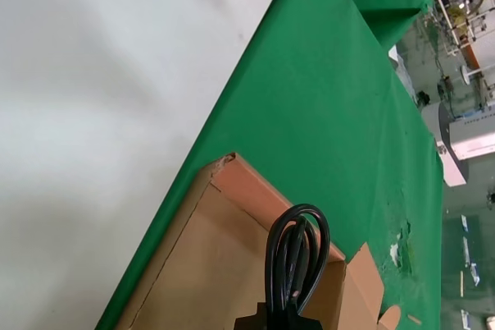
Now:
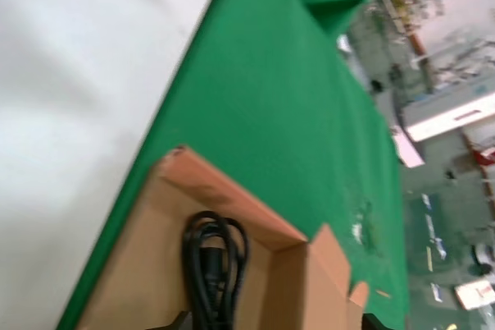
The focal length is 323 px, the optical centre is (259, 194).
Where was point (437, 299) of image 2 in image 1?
[465, 327]
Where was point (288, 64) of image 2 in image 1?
[340, 74]
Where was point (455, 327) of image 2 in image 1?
out of view
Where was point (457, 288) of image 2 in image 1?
[489, 318]
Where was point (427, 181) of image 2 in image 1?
[467, 201]
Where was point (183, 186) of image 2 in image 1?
[228, 193]
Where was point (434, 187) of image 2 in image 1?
[474, 209]
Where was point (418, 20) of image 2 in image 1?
[475, 32]
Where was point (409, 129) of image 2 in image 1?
[454, 146]
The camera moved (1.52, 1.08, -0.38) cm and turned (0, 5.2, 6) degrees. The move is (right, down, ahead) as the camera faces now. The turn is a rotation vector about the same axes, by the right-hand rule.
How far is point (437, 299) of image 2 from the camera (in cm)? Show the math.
Same point in image 1: (465, 327)
Lens distortion: small
Without the rotation = (465, 327) rotated by (0, -5.2, -6) degrees = (438, 300)
Shift in x = 438 - 437 = 1 px, too small to triangulate
Estimated depth ~ 310.1 cm
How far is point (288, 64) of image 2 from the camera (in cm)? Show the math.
Same point in image 1: (340, 74)
Lens distortion: small
Without the rotation = (340, 74) rotated by (0, -5.2, -6) degrees = (297, 70)
Shift in x = 297 - 288 = 9 px, too small to triangulate
Estimated depth ~ 55.1 cm
